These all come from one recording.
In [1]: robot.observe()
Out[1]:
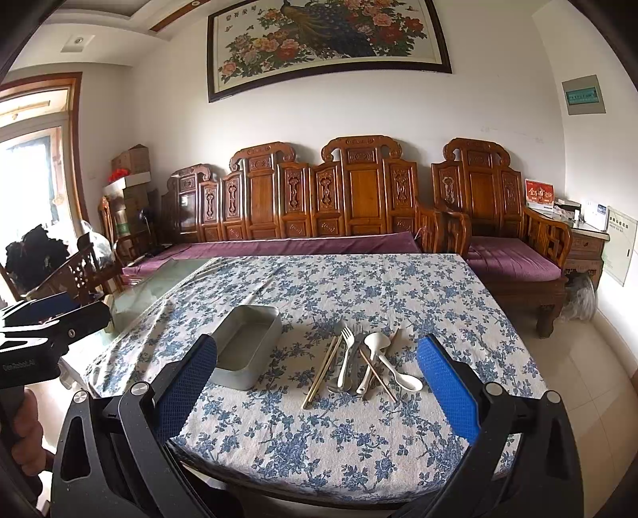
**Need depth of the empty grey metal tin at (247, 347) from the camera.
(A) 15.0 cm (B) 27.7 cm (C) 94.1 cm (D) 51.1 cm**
(D)

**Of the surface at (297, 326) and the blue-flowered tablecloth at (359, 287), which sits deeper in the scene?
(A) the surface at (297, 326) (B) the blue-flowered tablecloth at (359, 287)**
(B)

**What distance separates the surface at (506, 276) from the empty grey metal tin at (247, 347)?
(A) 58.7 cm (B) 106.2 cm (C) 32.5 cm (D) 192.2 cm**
(B)

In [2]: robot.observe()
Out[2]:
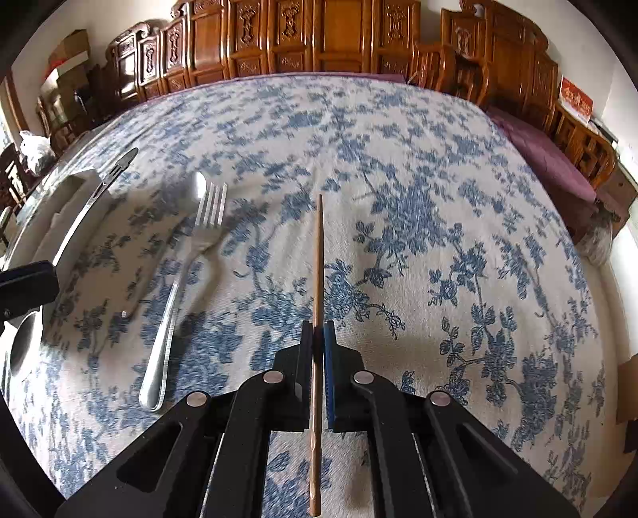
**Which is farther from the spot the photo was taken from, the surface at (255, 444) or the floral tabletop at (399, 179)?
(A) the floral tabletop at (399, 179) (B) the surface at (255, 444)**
(A)

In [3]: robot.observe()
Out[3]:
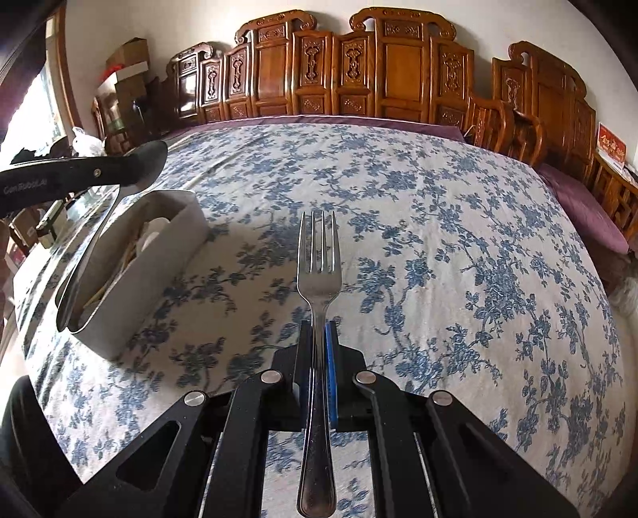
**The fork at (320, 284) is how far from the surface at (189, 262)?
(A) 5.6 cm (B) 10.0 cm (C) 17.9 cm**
(C)

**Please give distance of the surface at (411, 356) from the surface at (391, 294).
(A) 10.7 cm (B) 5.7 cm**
(B)

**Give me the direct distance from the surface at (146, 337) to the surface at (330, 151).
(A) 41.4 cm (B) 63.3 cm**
(A)

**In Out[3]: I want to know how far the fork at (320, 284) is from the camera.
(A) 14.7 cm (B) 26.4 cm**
(A)

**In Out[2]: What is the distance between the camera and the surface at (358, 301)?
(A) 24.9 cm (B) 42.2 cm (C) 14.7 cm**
(C)

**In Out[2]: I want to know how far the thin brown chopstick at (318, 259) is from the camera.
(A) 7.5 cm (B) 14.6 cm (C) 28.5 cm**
(B)

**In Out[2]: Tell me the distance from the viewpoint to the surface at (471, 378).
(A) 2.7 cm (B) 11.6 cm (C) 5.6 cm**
(B)

